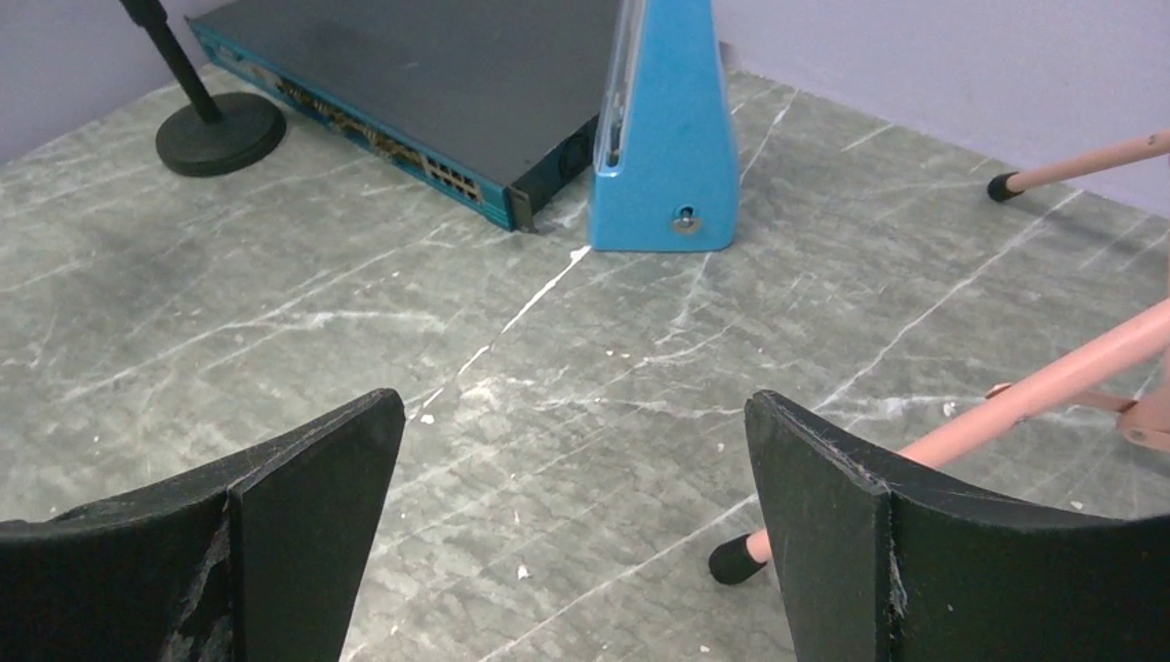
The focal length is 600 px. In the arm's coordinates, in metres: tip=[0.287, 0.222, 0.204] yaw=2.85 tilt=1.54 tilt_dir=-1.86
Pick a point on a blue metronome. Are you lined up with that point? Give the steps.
Blue metronome: at (668, 155)
Spot straight below the gripper: (605, 602)
Gap right in the picture ~ 0.045 m
Gap up in the picture ~ 0.248 m
Picture right, in the arm's axes = (cos(yaw), sin(yaw)) = (cos(2.85), sin(2.85)) = (-0.958, 0.287)
Picture up, in the arm's axes = (-sin(yaw), cos(yaw)) = (-0.287, -0.958)
Move = gap right * picture right + gap up * picture up = 0.045 * (-0.958, 0.287) + 0.248 * (-0.287, -0.958) = (-0.114, -0.225) m
Target = tip + move = (0.287, 0.222) + (-0.114, -0.225) = (0.173, -0.003) m
Distance to move = sqrt((-0.114)**2 + (-0.225)**2) = 0.252 m
Lined up (within 0.02 m)? 0.252 >= 0.02, so no
